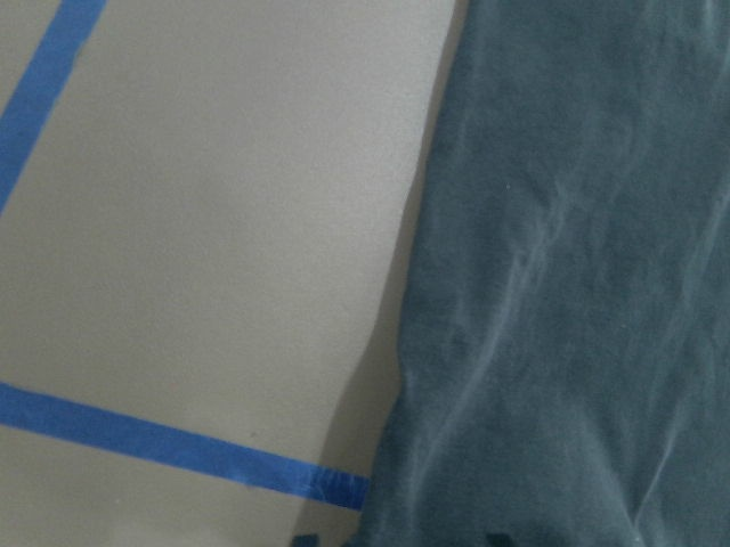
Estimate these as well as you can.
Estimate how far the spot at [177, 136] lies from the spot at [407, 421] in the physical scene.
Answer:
4.4 inches
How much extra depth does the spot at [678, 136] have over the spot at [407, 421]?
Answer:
2.4 inches
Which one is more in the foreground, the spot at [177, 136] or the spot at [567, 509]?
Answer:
The spot at [177, 136]
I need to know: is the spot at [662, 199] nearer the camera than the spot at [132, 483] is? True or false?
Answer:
False
